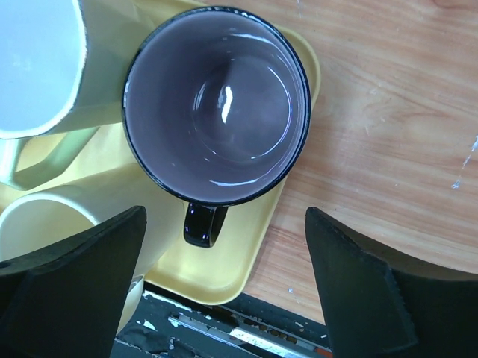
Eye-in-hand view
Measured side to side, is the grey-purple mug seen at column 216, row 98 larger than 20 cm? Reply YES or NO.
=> NO
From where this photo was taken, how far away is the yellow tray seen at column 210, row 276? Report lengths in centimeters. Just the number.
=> 25.0
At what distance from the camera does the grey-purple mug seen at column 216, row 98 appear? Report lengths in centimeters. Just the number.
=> 20.9
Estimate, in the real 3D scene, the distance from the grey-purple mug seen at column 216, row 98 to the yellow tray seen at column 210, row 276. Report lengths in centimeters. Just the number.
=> 14.8
